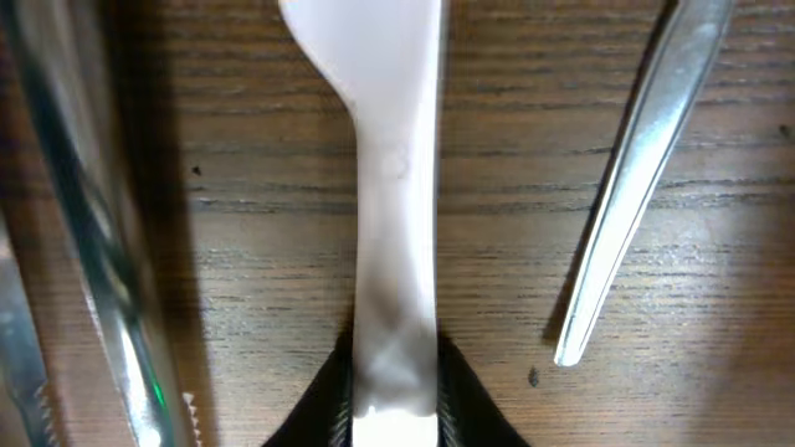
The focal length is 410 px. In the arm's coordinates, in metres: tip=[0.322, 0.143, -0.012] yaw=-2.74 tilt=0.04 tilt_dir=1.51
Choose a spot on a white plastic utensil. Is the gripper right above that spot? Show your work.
White plastic utensil: pixel (368, 41)
Where the gripper would land: (395, 367)
Offset right in the picture: about -0.005 m
Offset up in the picture: about 0.070 m
Picture right, in the arm's axes = (cos(yaw), sin(yaw)) = (cos(-2.74), sin(-2.74)) = (-0.920, -0.391)
Picture up, in the arm's axes = (-sin(yaw), cos(yaw)) = (0.391, -0.920)
Move = offset right * picture right + offset up * picture up = -0.005 * (-0.920, -0.391) + 0.070 * (0.391, -0.920) = (0.032, -0.062) m
Target = tip + move = (0.322, 0.143) + (0.032, -0.062) = (0.354, 0.081) m
Distance to move = sqrt(0.032^2 + (-0.062)^2) = 0.070 m
Lined up (within 0.02 m)? 0.070 >= 0.02, so no
